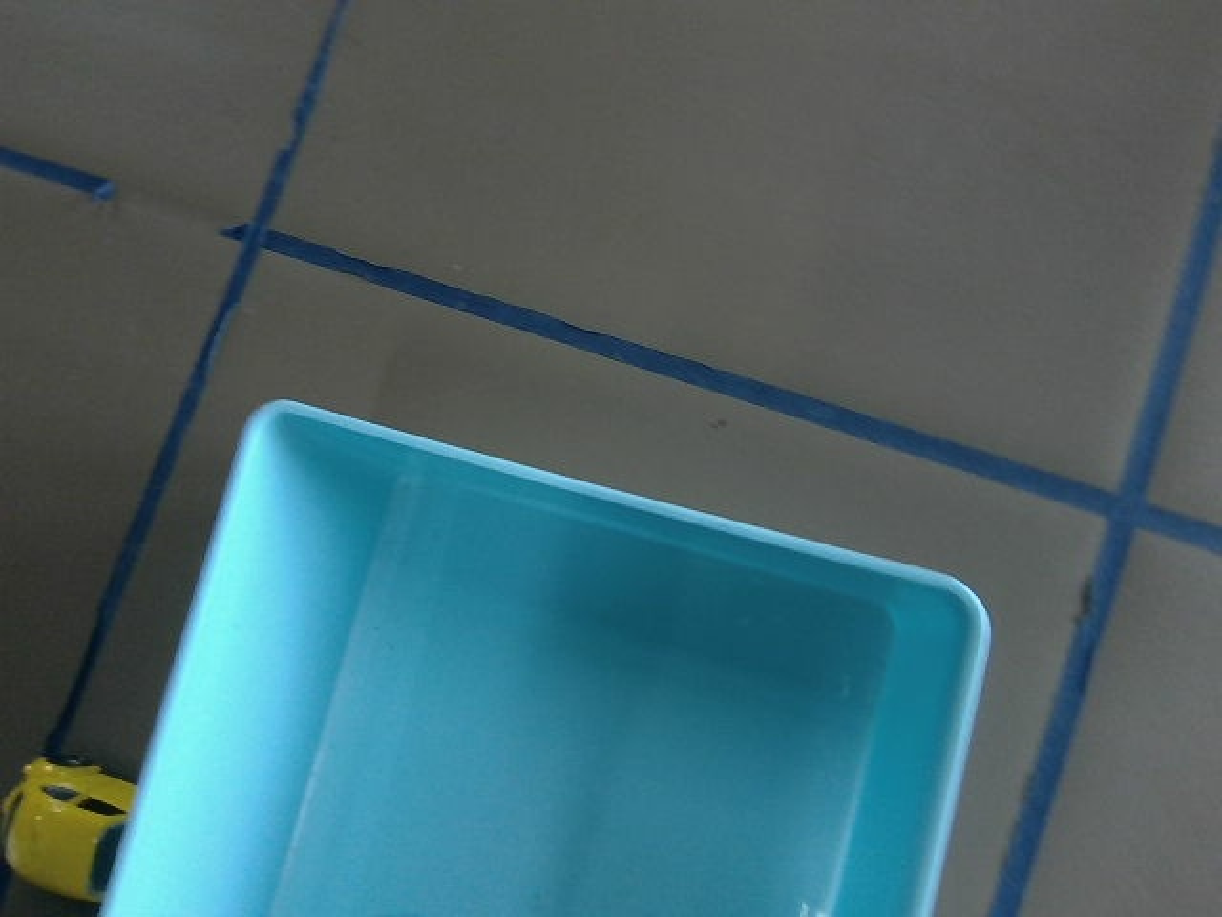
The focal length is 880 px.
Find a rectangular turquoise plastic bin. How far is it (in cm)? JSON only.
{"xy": [482, 686], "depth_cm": 37.4}
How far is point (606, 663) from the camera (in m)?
0.367
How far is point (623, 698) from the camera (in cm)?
36.5
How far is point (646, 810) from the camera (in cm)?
36.2
